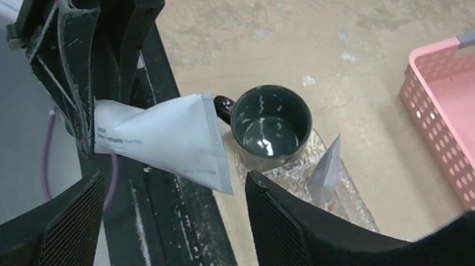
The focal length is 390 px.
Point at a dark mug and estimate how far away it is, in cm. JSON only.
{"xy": [268, 118], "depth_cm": 52.6}
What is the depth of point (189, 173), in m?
0.191
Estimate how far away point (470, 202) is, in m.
0.424
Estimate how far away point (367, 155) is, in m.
0.493
